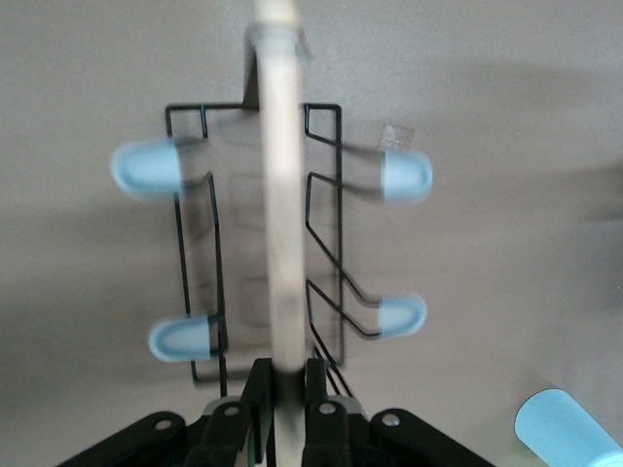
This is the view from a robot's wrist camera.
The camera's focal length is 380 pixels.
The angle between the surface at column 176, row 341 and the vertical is 83°.
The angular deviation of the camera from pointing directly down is 17°.
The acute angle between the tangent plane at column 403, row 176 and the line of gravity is 74°.
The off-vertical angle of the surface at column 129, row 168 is 86°.
